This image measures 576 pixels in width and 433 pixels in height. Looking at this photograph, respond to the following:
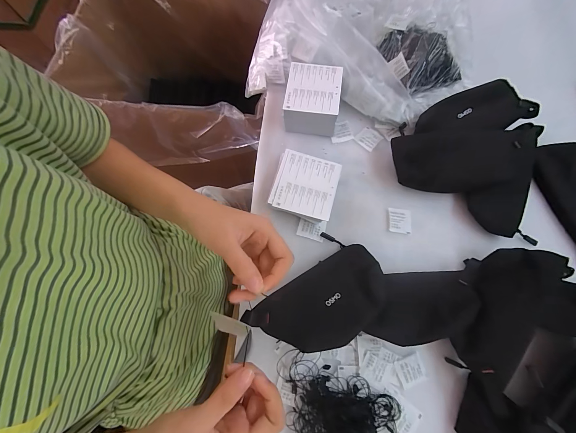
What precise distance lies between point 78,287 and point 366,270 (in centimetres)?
32.0

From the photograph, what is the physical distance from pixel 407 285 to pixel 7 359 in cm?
42.0

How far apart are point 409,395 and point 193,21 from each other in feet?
4.07

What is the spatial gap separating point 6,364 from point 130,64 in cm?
106.3

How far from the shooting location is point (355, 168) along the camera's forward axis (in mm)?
467

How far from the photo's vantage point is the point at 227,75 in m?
1.13

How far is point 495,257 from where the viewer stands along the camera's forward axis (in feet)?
1.26

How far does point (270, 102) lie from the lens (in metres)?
0.51

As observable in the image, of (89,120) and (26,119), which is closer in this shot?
(26,119)

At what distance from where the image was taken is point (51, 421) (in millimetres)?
205

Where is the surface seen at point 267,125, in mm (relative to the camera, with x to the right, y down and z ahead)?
(-39, -172, 496)

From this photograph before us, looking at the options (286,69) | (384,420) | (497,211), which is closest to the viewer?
(384,420)

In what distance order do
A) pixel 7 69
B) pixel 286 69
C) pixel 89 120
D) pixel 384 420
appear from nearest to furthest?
pixel 7 69 < pixel 89 120 < pixel 384 420 < pixel 286 69

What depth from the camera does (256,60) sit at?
50.2 cm

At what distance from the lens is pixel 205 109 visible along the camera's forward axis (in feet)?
2.31

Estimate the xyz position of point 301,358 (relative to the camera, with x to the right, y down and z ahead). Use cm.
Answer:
(1.9, 19.9, 37.1)

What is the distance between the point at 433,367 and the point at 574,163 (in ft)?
1.36

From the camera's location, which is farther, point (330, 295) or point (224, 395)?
point (330, 295)

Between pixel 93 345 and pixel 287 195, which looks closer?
pixel 93 345

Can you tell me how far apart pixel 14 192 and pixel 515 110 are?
64.3cm

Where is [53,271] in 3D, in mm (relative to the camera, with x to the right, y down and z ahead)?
(-176, 41, 198)

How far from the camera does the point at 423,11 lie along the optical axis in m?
0.50

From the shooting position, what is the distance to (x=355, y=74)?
46.0 centimetres
